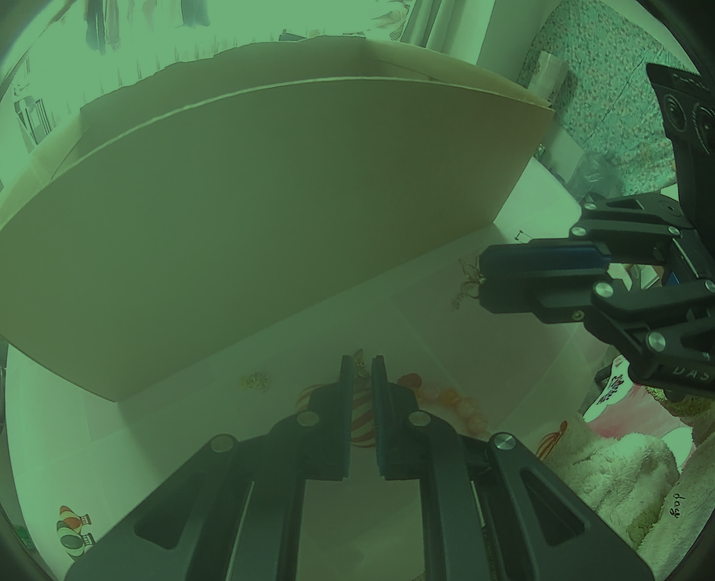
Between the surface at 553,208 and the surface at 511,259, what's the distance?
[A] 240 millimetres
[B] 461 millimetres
[A]
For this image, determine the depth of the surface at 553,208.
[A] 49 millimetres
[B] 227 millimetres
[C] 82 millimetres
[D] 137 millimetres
[B]
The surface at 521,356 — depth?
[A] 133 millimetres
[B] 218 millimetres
[A]
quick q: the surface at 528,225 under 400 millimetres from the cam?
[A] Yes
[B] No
[A]
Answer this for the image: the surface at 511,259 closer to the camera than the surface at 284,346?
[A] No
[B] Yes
[B]
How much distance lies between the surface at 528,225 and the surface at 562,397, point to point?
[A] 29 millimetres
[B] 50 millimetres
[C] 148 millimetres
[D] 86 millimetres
[C]
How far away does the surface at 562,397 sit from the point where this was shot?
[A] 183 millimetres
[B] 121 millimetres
[B]
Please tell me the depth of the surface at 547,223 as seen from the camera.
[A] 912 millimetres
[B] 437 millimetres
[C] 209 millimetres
[C]
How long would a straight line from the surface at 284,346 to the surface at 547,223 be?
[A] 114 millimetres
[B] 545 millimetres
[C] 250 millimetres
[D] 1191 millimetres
[C]
